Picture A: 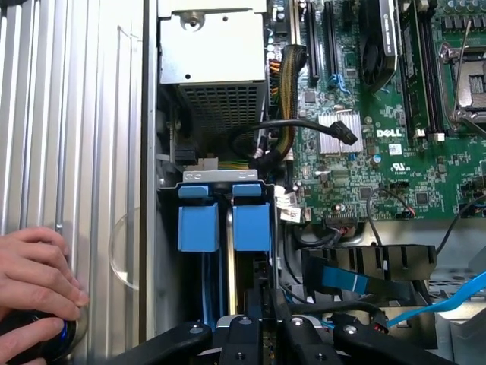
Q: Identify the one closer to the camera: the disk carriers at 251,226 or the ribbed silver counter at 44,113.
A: The disk carriers.
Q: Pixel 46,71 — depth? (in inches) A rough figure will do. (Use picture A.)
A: I'd estimate 14 inches.
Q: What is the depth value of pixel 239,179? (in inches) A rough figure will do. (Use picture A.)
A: Depth: 7 inches.
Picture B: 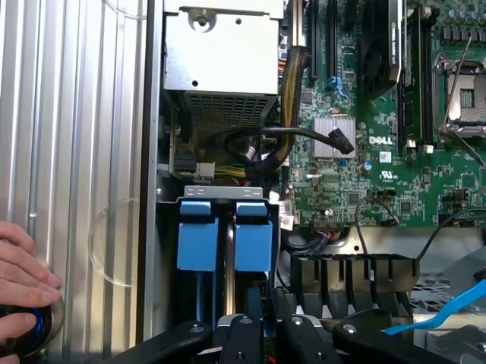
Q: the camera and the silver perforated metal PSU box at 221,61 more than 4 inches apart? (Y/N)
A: Y
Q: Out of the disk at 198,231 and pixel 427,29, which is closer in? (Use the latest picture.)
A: The nearer one is the disk at 198,231.
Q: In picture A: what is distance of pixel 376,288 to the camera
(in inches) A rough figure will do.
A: That's 5 inches.
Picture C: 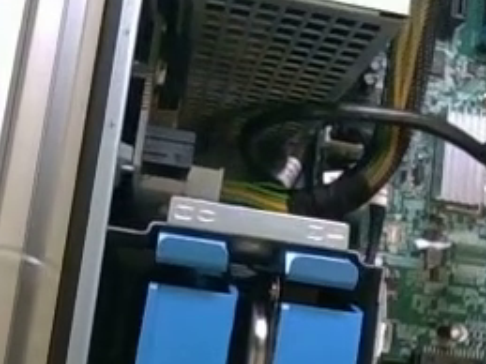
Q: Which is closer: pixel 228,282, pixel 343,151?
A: Pixel 228,282 is closest.
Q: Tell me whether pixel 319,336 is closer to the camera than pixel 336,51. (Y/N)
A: Y
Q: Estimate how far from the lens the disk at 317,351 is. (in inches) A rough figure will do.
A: 7 inches, roughly.
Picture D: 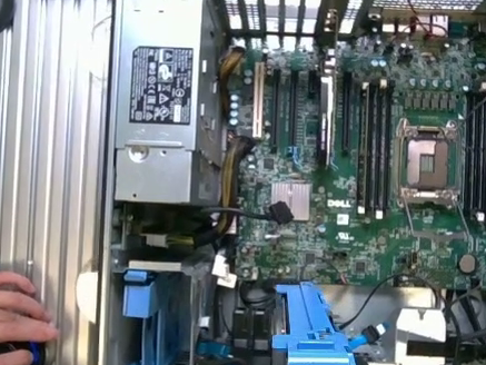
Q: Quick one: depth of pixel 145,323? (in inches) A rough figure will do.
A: Approximately 16 inches.
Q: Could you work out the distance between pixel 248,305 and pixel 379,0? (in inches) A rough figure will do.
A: It comes to 14 inches.
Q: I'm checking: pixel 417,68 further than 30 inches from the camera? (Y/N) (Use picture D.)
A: N
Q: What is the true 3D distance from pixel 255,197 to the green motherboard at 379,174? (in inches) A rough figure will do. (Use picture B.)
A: Straight line: 8 inches.
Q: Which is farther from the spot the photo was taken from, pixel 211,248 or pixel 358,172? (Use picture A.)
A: I think pixel 358,172.
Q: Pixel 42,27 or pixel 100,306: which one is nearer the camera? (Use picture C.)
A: I'd say pixel 100,306.
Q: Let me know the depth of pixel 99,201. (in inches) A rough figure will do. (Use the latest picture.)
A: It's 22 inches away.
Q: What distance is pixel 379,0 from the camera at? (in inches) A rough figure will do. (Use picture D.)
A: Somewhere near 18 inches.
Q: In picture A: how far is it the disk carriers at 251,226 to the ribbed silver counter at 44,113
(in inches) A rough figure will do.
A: Just about 13 inches.
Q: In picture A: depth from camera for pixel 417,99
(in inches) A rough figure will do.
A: 12 inches, roughly.
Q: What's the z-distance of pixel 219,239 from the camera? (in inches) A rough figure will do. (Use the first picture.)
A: Roughly 7 inches from the viewpoint.
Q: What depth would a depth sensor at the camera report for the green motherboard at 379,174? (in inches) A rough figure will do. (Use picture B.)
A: About 13 inches.
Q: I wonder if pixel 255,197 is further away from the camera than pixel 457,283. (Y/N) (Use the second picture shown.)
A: N
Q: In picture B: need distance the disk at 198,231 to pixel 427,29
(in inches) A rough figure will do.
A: Around 13 inches, point to point.
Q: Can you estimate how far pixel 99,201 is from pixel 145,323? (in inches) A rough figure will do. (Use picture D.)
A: roughly 8 inches
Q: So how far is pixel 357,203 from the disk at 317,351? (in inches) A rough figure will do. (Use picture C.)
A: That's roughly 4 inches.
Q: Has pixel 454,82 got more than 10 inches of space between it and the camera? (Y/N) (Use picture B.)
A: Y
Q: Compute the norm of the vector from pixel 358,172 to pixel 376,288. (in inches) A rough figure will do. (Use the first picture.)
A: I get 8 inches.
